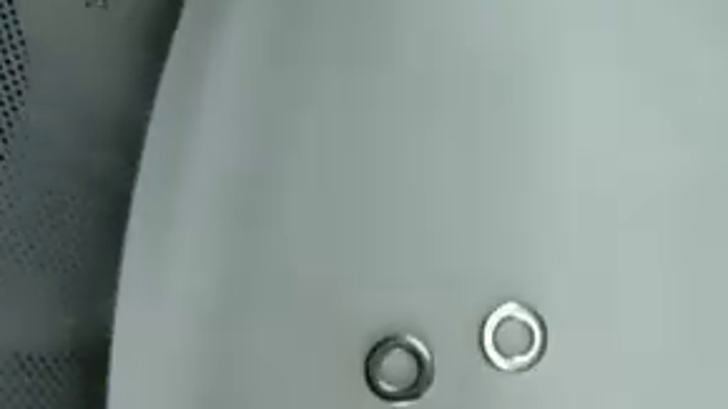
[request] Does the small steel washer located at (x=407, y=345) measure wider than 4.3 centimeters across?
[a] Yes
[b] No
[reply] b
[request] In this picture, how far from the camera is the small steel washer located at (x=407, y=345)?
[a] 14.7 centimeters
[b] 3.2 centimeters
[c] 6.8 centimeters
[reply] a
